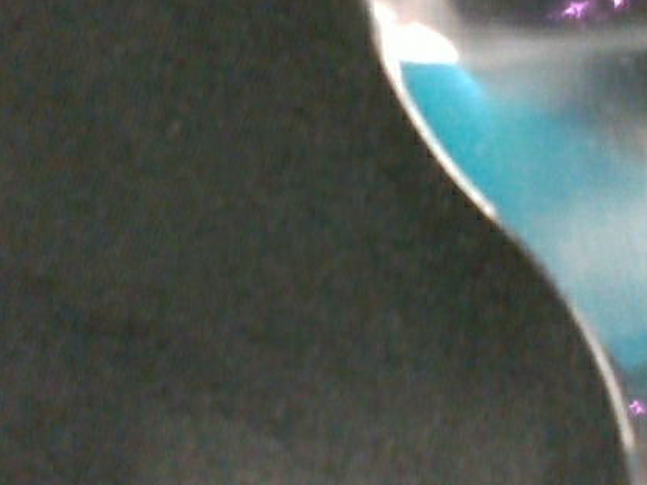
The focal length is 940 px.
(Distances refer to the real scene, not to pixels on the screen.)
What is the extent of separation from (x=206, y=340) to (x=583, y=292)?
0.110 feet

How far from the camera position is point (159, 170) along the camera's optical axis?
0.280 ft

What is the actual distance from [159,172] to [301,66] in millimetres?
16

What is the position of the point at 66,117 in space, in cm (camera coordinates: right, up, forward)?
(-2.3, 1.1, 8.6)

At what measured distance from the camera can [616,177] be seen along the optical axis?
82 mm

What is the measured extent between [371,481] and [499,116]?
3.4cm

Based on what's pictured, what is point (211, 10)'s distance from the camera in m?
0.085

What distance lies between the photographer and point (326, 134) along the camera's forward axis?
0.084 metres

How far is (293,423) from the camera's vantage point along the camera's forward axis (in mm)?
86

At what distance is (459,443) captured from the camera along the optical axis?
85 mm

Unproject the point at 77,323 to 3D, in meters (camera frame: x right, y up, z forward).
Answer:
(-0.022, -0.007, 0.086)

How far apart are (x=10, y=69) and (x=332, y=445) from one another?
0.044 m

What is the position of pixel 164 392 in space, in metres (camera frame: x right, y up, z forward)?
(-0.014, -0.013, 0.086)

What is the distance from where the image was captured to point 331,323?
0.085m

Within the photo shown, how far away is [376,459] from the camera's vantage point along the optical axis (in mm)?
85

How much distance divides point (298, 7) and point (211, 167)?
16mm

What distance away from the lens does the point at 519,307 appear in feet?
0.276
